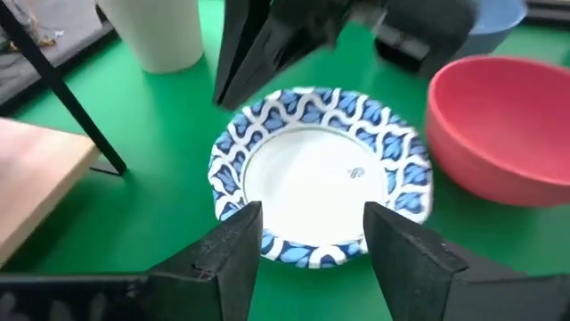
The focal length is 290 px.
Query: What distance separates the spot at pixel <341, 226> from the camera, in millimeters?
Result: About 241 mm from the camera.
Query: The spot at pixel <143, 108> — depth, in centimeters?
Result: I'd say 35.4 cm.
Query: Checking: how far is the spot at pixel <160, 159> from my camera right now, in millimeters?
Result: Maybe 302 mm.
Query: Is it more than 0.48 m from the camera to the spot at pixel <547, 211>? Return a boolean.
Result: False
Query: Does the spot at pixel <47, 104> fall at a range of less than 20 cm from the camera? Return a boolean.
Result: False
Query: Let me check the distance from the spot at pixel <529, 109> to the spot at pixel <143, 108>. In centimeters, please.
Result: Somewhere around 42.0 cm.
